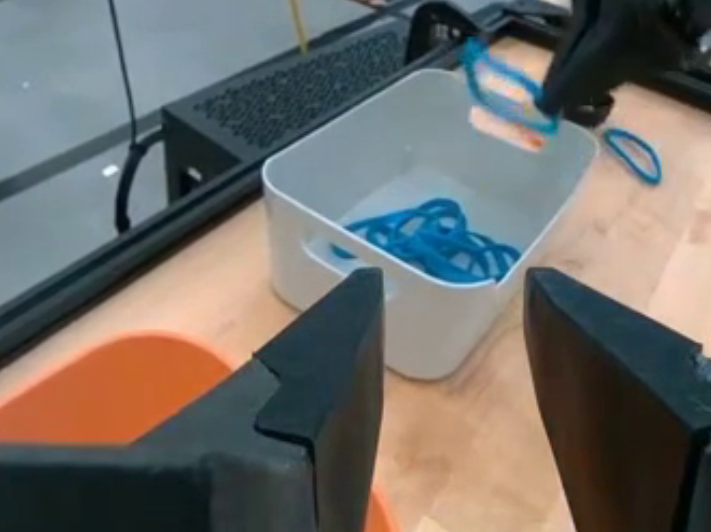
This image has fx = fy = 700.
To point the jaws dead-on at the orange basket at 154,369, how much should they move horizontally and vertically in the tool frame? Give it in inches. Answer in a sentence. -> The gripper is lined up with the orange basket at 154,369 once it moves 4.1 inches to the left and 4.2 inches down.
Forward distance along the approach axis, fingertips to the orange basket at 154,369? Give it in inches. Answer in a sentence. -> The forward offset of the orange basket at 154,369 from the gripper's fingertips along the gripper's pointing direction is 5.5 inches.
